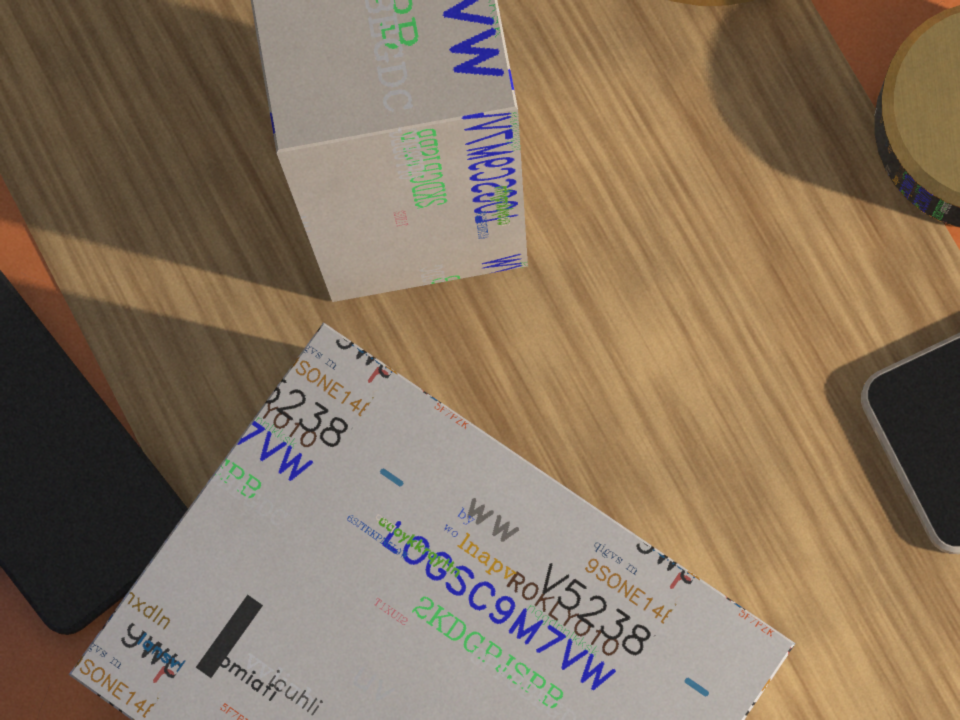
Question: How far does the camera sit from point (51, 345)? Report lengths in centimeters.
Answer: about 104.7 cm

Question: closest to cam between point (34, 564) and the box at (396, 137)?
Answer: the box at (396, 137)

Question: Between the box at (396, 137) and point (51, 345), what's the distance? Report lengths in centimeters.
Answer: about 24.2 cm

